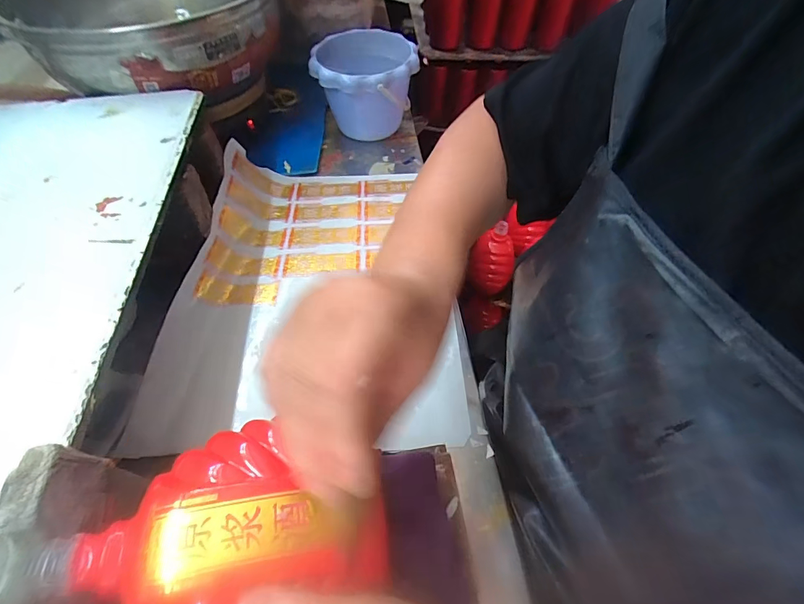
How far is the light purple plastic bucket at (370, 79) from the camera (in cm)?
60.1
